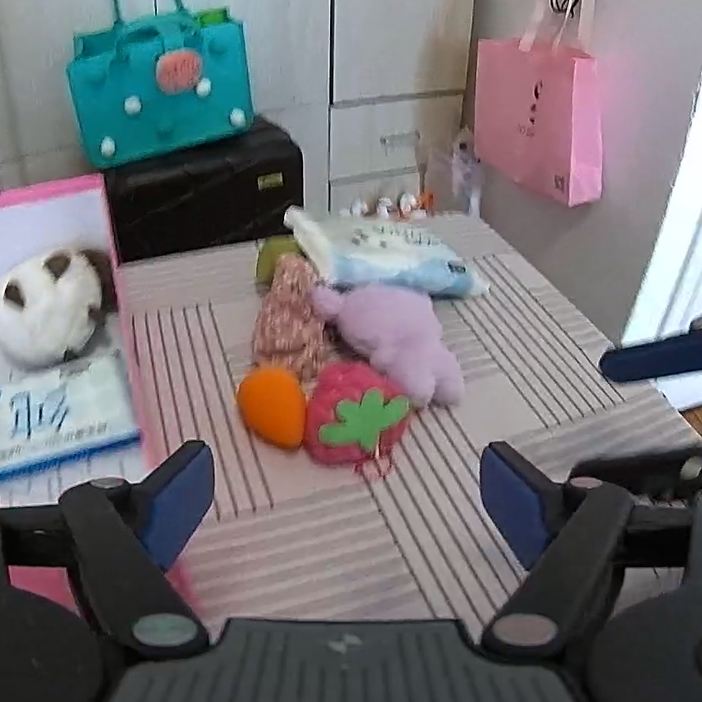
From a fixed spot the same distance from both, which of the orange egg-shaped sponge or the teal bag at x=157, y=83 would need more zoom to fill the frame?
Answer:
the orange egg-shaped sponge
Filling the blank in 'the purple plush at x=389, y=324 is to the ___ of the orange egg-shaped sponge', which word makes it true, left or right?
Answer:
right
Held up at the same distance, which would hide a larger area of the wall behind it, the teal bag at x=157, y=83 or the orange egg-shaped sponge?
Answer:
the teal bag
If a finger tracing straight across the picture must touch the panda plush at x=43, y=309 before the orange egg-shaped sponge, does it start from the right or left?
Answer:
left
Would panning the wrist camera slightly right bring the panda plush at x=43, y=309 nearer the image centre?
Answer:
no
Would a person facing the camera need to reach to their left to get the teal bag at x=157, y=83?
Answer:
no
